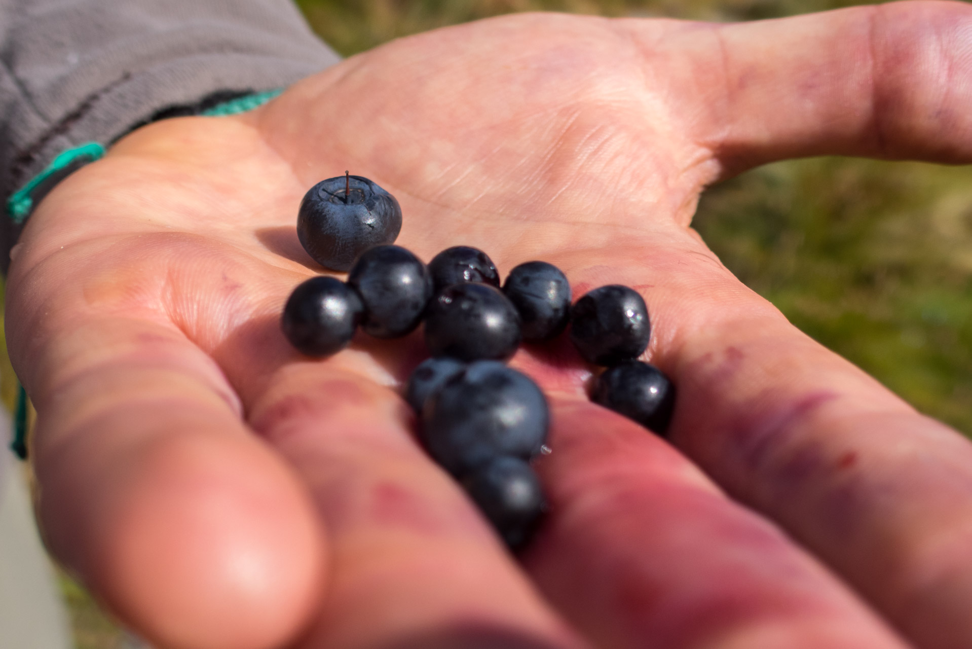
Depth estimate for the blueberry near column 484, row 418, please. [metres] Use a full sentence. The blueberry near column 484, row 418 lies at roughly 0.097 m from the camera.
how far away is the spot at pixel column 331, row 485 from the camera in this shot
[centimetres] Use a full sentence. Along the camera's viewing axis, the spot at pixel column 331, row 485 is 8.8 cm out.
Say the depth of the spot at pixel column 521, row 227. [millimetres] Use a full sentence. The z-distance from the camera to the spot at pixel column 521, row 227 is 139 mm.
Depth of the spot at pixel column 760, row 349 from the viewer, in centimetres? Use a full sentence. Seen from the camera, the spot at pixel column 760, row 349 lies at a depth of 10.9 cm.
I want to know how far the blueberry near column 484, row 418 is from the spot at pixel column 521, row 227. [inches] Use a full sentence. Between the blueberry near column 484, row 418 and the spot at pixel column 521, row 227, the distance is 1.8 in.
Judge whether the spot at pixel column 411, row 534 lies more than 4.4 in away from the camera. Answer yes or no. No.
